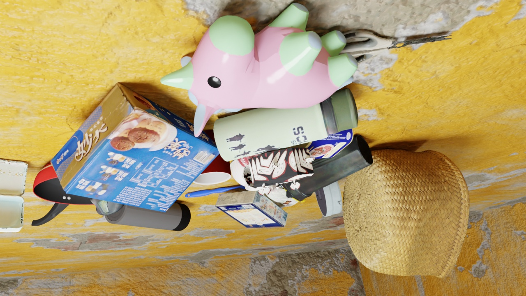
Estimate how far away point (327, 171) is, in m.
0.816
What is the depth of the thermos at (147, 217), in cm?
102.9
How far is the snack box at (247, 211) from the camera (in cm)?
103.5
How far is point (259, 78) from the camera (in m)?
0.400
